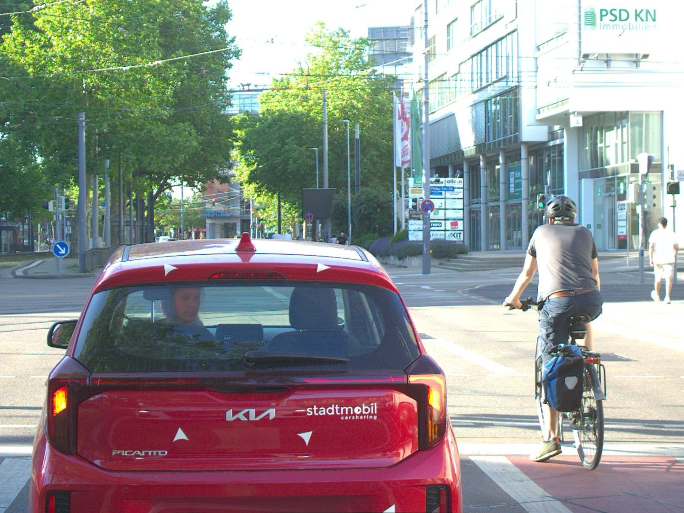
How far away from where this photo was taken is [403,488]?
203 inches

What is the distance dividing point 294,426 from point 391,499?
0.43 meters

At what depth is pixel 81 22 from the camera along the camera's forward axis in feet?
205

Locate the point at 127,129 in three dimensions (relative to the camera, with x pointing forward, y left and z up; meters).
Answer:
(64.70, 9.48, 5.57)

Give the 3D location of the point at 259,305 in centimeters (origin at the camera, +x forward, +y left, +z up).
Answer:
(534, 30, -18)

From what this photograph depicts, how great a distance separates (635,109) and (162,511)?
63.7 m

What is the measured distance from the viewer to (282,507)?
5099 millimetres

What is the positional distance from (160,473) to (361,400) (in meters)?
0.74

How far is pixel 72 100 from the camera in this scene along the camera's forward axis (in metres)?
64.4

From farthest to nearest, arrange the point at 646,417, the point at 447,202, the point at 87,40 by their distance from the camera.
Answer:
1. the point at 87,40
2. the point at 447,202
3. the point at 646,417

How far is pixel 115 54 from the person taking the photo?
62.4 meters

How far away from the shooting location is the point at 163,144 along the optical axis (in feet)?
212

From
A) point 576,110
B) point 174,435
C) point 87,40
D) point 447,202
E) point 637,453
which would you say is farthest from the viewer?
point 576,110

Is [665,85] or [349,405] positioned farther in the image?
[665,85]

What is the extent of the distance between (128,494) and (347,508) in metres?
0.76

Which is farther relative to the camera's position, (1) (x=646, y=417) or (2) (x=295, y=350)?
(1) (x=646, y=417)

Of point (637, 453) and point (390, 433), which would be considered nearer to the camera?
point (390, 433)

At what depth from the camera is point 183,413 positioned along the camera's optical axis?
5.07 m

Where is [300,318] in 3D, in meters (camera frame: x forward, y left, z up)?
(5.29, 0.15, -0.22)

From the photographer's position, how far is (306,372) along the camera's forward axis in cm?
521

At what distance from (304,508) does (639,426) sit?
7.24 metres

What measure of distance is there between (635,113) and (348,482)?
213 feet

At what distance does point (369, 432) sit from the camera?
515 centimetres
